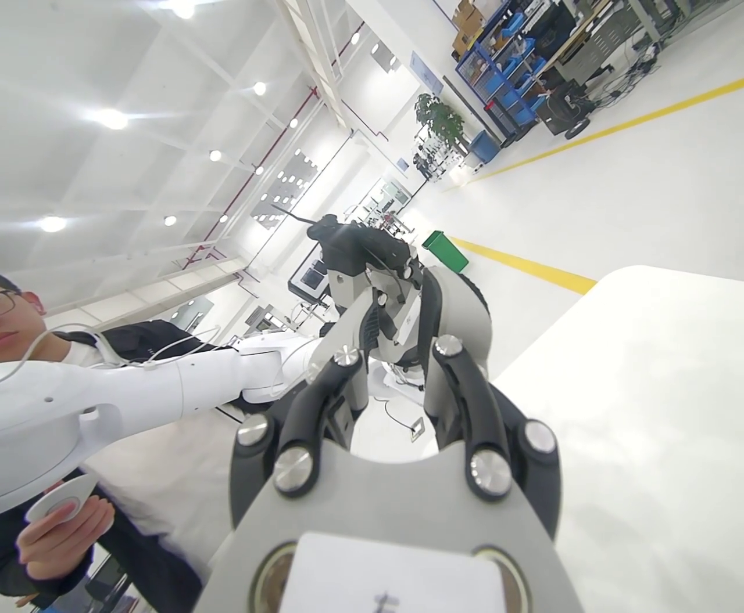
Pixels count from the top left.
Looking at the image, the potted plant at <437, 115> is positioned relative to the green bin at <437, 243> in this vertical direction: up.
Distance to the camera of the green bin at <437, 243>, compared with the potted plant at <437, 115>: closer.
